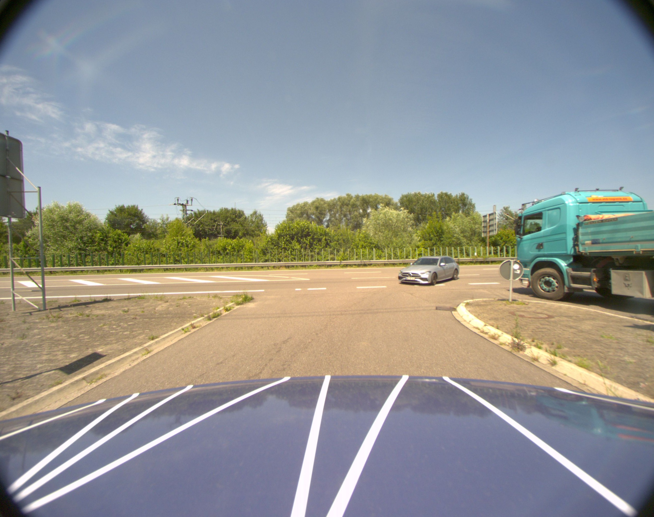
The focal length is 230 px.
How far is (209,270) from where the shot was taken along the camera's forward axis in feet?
74.7

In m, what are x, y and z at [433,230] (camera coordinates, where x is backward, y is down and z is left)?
(-26.85, -3.55, -12.30)

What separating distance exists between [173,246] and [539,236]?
95.9 ft

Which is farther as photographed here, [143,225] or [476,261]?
[143,225]

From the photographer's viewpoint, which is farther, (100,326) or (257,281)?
(257,281)

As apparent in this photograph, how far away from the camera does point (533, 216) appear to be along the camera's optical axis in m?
8.02

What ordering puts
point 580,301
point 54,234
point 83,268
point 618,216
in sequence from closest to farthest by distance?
1. point 618,216
2. point 580,301
3. point 83,268
4. point 54,234

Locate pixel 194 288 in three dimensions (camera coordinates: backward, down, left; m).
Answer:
(-13.13, 1.54, 7.64)

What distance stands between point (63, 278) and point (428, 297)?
93.0ft

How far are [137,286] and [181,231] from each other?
13.4m

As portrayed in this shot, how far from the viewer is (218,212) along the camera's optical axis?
184ft

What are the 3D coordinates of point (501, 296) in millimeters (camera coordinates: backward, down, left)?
(-8879, 1381, -6682)

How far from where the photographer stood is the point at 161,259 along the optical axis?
24281mm

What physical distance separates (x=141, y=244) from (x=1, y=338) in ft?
85.3

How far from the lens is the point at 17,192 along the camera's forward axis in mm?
7299

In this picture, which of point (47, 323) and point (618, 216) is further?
point (618, 216)

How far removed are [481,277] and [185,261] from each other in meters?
26.9

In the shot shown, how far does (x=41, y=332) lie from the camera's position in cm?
527

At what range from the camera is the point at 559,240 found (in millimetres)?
7050

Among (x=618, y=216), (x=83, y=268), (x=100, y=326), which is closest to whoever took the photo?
(x=100, y=326)

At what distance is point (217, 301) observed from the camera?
29.6 feet

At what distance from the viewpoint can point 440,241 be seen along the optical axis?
2711 centimetres

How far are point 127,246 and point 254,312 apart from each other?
29.1 m
